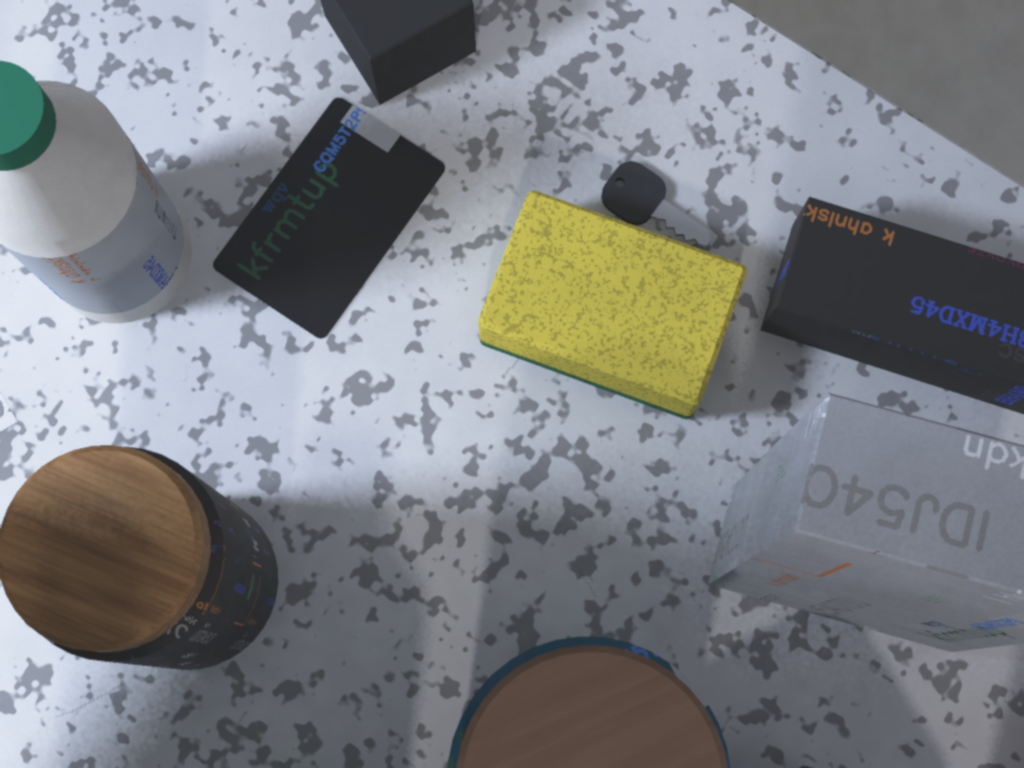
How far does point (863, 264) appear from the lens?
55.4cm

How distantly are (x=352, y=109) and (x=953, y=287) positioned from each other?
24.2cm

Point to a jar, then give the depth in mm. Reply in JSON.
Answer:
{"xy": [135, 561], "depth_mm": 433}

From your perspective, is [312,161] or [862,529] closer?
[862,529]

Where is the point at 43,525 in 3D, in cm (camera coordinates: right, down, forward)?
(-13.5, 4.1, 43.5)

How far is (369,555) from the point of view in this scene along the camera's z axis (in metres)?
0.57

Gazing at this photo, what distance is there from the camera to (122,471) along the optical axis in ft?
1.44

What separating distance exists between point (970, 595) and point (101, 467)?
0.812 feet

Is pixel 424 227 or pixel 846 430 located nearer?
pixel 846 430

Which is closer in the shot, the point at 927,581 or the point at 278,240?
the point at 927,581

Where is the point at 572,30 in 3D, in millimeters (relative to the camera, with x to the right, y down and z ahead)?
(24, -143, 611)

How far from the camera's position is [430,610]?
0.56 meters

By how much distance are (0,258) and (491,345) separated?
0.641 ft

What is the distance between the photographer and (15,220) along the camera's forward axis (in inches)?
18.78

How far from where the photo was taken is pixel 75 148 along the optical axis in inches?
18.54

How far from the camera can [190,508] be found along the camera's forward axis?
437 millimetres

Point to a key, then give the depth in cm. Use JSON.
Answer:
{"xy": [647, 202], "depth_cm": 59.2}

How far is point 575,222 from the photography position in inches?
22.08

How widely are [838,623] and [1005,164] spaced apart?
1.06 metres
